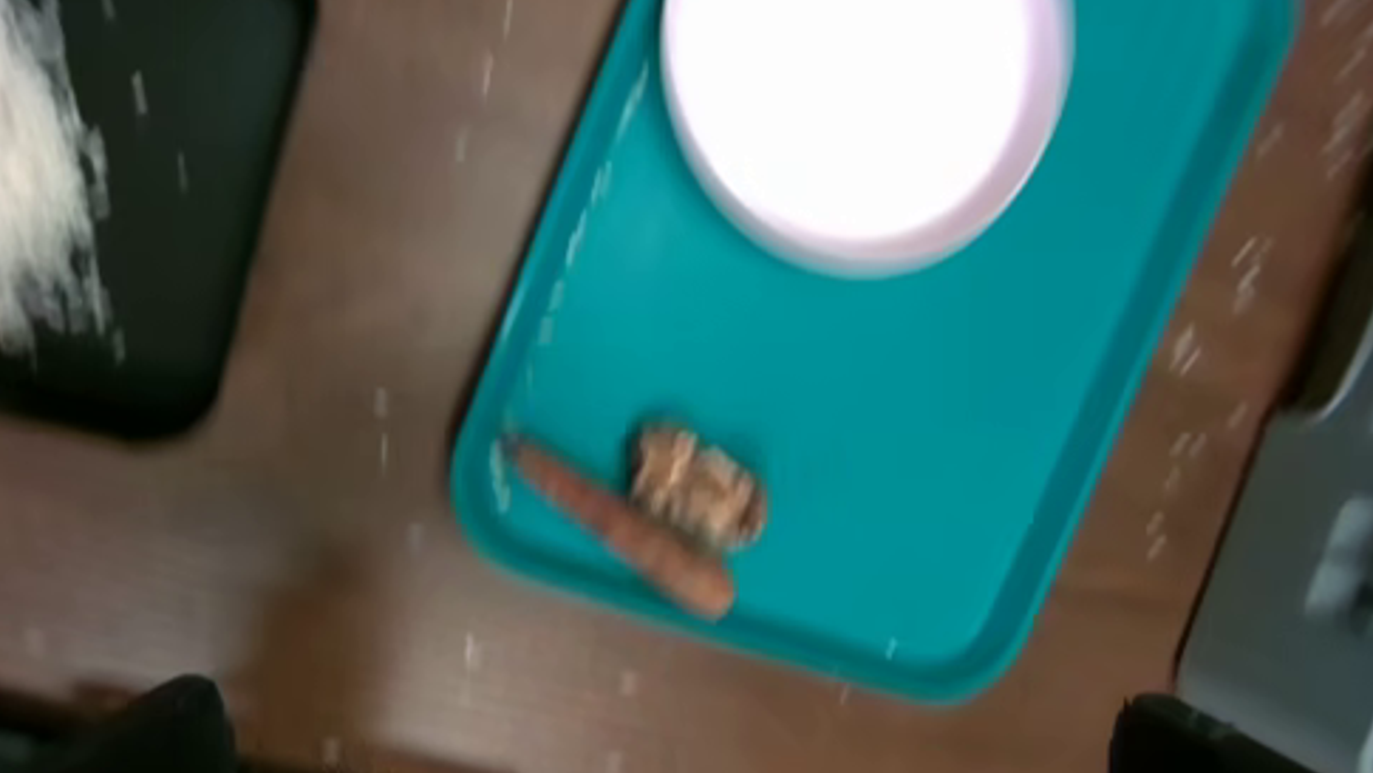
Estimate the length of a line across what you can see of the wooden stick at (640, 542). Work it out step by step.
Physical size: about 11.5 cm
Opposite edges: (510, 456), (732, 604)
Size in the image = sqrt((732 - 510)^2 + (604 - 456)^2) = 267 px
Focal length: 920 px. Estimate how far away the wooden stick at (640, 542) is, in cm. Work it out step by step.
Distance = focal length * physical size / size in the image = 920 * 11.5 / 267 = 39.6 cm
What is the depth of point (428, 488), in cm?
38.8
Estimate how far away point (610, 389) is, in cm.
39.9
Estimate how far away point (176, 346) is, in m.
0.350
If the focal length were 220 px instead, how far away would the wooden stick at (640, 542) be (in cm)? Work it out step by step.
Distance = focal length * physical size / size in the image = 220 * 11.5 / 267 = 9.5 cm
